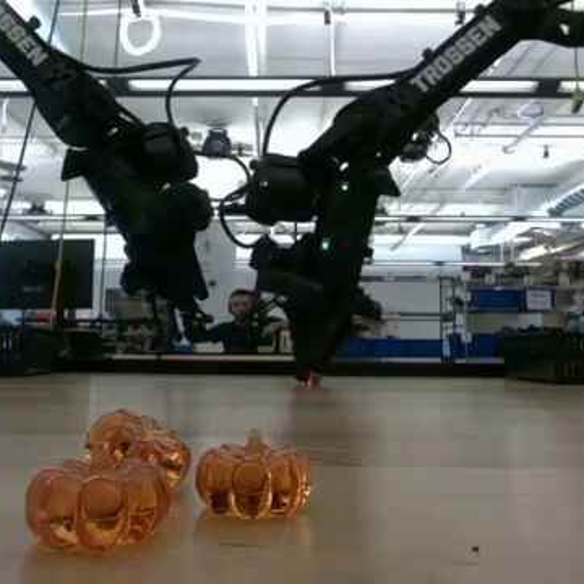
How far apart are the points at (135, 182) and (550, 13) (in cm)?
44.9
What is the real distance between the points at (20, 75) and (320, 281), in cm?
38.6
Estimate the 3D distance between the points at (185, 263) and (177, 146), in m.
0.163
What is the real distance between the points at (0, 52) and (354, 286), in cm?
43.1
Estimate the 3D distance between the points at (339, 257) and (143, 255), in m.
0.223
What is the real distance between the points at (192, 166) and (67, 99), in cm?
16.0
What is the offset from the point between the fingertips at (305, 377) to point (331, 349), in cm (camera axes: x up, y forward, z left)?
2.8, 0.3, -2.7
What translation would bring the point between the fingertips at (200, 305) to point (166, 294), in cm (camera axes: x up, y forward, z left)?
1.2, 1.5, 4.0
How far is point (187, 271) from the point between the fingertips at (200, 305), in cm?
4.5
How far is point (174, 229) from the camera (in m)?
0.540
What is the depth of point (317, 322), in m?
0.513
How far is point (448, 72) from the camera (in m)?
0.499
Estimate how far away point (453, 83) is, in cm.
50.9
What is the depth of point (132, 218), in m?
0.564
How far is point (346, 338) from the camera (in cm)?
54.6
